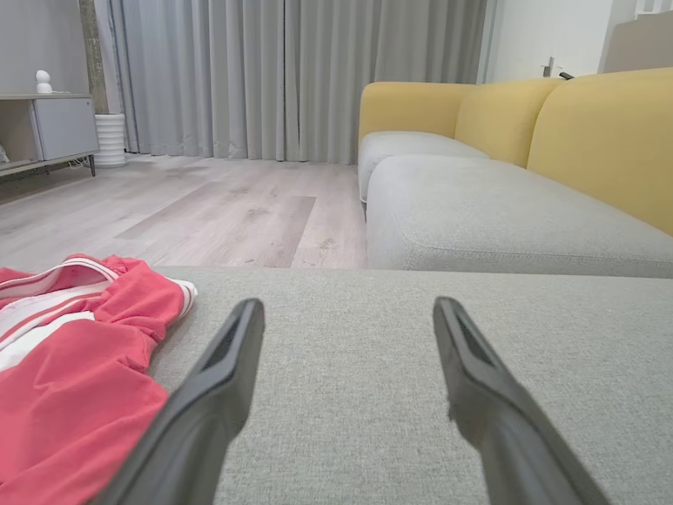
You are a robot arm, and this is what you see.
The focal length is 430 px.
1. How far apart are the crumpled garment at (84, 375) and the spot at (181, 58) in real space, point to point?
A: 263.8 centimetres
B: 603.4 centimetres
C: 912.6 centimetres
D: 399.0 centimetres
D
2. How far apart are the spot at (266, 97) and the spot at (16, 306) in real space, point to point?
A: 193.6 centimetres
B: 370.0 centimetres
B
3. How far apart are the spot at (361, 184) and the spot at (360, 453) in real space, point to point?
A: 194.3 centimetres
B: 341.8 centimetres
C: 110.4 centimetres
A
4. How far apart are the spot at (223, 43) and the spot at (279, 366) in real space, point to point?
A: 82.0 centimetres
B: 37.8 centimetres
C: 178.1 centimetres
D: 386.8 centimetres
D
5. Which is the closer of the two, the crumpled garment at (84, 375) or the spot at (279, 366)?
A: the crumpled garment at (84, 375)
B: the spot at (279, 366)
A
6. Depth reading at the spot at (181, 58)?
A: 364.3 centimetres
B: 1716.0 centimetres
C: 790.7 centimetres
A
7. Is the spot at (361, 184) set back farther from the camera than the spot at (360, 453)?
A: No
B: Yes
B
